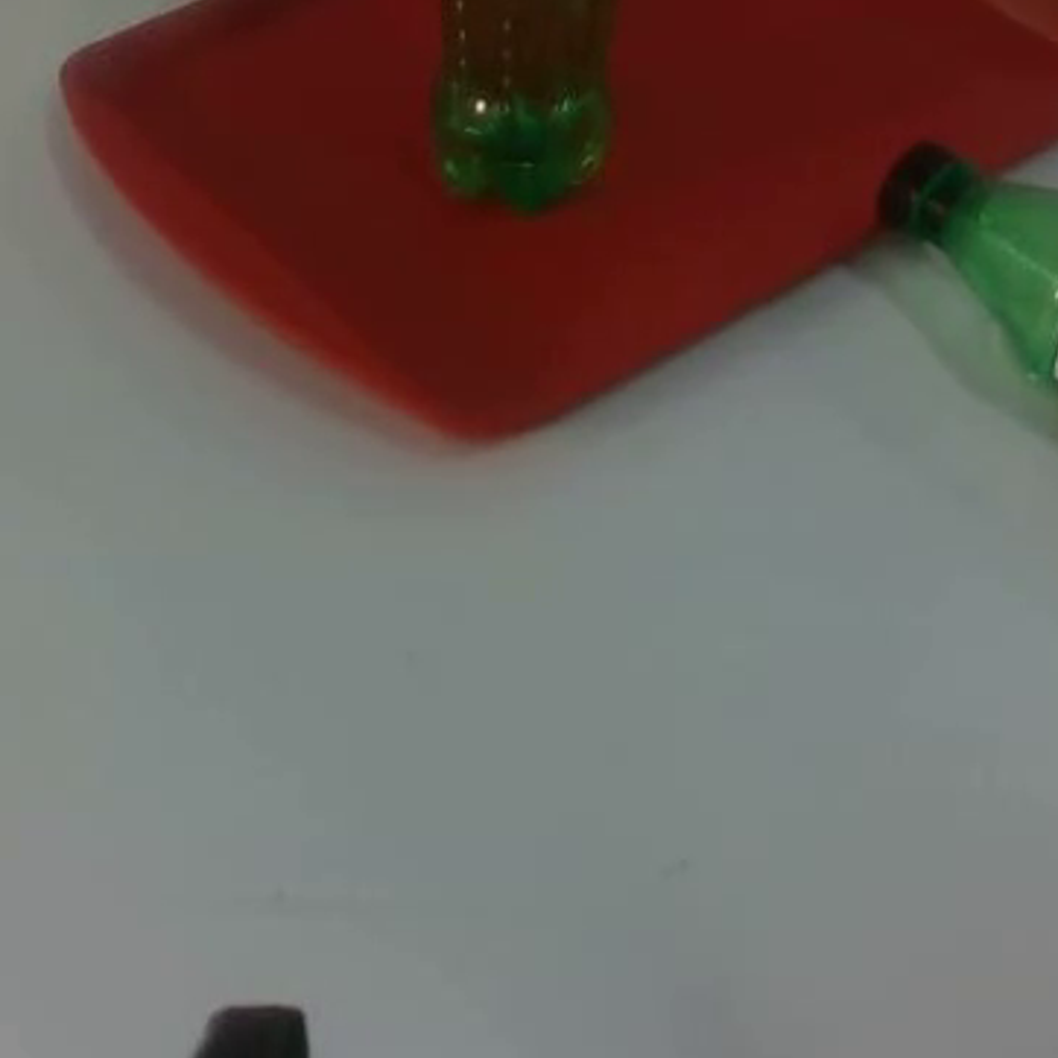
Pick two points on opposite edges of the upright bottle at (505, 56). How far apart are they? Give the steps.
Real span ≈ 5.5 cm
Edges: (442, 56), (606, 56)
Apparent span = 606 - 442 = 164 px
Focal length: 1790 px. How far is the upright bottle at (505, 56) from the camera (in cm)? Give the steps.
Distance = focal length · real span / apparent span = 1790 · 5.5 / 164 = 60.0 cm
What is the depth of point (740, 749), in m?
0.488
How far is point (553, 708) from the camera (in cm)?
49.7
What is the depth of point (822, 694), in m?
0.500
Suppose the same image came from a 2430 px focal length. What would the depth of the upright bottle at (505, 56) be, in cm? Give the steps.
Distance = focal length · real span / apparent span = 2430 · 5.5 / 164 = 81.5 cm
